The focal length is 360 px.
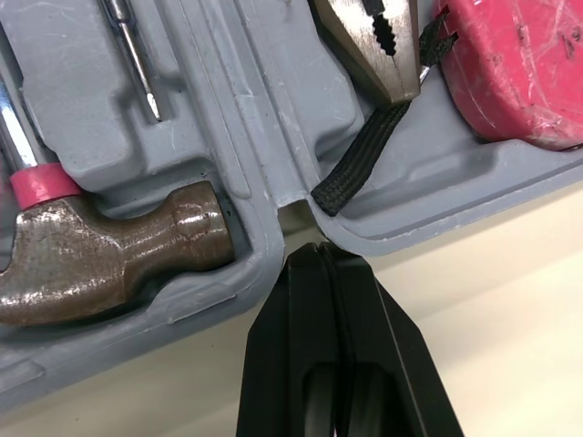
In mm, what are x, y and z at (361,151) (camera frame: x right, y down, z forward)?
(16, -17, 87)

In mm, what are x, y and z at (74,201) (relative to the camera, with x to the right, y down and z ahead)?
(-50, -4, 80)

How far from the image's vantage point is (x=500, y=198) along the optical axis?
0.297ft

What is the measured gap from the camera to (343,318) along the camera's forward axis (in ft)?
0.22

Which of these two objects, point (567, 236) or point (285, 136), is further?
point (567, 236)

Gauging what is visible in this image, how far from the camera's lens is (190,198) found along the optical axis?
8.3 centimetres

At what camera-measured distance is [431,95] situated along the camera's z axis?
0.10 m

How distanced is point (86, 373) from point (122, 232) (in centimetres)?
3.3

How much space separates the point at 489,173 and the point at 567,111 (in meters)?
0.02

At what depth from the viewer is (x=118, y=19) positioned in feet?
0.27

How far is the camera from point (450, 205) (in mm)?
91

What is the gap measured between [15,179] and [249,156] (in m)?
0.05

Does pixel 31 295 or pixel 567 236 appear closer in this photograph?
pixel 31 295

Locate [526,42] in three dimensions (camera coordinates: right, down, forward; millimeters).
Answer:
(57, -44, 87)

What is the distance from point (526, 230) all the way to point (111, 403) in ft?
0.41

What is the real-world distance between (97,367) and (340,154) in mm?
75

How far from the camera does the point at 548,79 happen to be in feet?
0.28

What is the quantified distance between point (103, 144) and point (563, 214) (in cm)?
12.8

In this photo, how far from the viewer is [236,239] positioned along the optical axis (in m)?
0.08

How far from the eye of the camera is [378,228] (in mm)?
86
